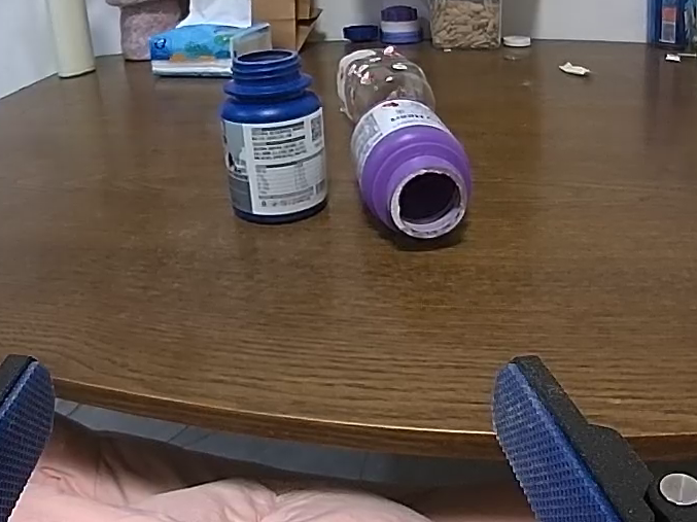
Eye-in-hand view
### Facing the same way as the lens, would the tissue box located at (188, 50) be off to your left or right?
Left.

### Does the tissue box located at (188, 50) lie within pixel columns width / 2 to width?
No.

